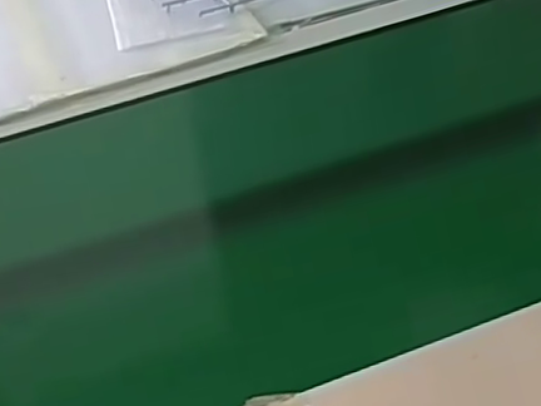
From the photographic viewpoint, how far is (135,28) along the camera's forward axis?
0.89 m

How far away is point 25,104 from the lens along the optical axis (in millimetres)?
809

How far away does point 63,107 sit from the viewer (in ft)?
2.64

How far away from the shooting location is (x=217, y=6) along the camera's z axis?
35.82 inches

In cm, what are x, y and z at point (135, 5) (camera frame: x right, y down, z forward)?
(-15.1, -21.8, 91.3)

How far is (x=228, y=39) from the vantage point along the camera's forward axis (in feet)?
2.88

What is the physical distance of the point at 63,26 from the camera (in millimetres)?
902

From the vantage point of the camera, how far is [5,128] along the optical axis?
2.589ft

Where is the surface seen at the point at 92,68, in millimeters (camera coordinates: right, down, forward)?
(-188, -140, 851)

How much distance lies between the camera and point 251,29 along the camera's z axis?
2.914ft

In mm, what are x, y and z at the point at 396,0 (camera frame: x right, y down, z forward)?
(140, -225, 924)

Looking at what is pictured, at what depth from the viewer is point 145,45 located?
868 millimetres
